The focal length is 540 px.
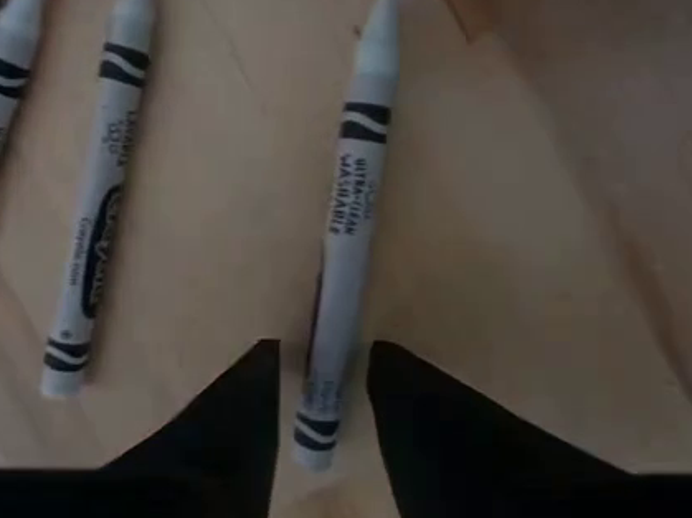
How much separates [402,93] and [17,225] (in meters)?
0.085

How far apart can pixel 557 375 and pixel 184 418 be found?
7.4 centimetres

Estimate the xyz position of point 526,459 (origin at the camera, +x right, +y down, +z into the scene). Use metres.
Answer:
(0.020, 0.023, 0.063)

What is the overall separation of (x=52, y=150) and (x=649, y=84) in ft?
0.376

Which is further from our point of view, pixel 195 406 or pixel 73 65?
pixel 73 65

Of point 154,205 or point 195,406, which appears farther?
point 154,205

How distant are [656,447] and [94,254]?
0.118 meters

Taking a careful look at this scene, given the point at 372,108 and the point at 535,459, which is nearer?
the point at 535,459

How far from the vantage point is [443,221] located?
105 millimetres

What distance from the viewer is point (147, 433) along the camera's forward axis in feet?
0.372

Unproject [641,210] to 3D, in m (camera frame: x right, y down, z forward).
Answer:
(0.053, -0.009, 0.104)

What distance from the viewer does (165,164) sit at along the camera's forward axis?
0.105 meters

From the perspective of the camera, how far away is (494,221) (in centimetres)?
10.5

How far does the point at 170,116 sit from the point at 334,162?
34mm

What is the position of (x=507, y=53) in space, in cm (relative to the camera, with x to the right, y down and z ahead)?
(2.9, -3.7, 10.1)

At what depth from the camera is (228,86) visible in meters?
0.103

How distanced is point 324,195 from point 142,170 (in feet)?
0.123

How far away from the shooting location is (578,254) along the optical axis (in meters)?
0.105

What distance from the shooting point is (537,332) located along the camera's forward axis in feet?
0.352

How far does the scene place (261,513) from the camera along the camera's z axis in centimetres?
7.5

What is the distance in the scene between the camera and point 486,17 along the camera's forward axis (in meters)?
0.100
